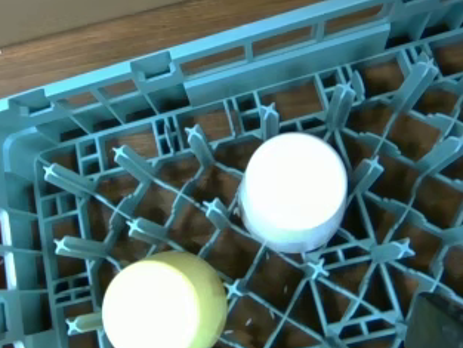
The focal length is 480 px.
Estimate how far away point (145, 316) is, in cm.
27.0
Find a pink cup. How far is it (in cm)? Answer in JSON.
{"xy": [292, 193], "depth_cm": 27.4}
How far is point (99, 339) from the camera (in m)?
0.371
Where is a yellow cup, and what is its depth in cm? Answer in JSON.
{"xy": [163, 307], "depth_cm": 27.0}
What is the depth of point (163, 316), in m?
0.269
